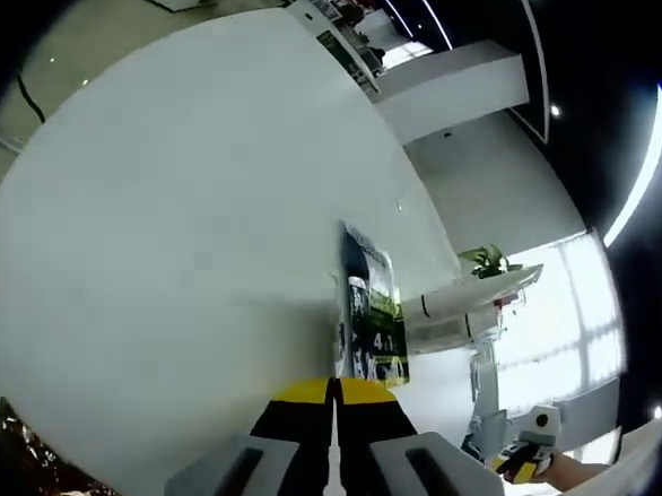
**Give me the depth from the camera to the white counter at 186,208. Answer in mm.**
That's 105 mm.

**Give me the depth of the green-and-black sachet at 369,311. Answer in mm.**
That's 213 mm.

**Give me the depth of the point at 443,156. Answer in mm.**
That's 2939 mm.

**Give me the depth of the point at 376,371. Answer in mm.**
That's 188 mm.

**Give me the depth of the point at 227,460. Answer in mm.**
That's 40 mm.

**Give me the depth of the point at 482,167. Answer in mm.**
That's 2556 mm.

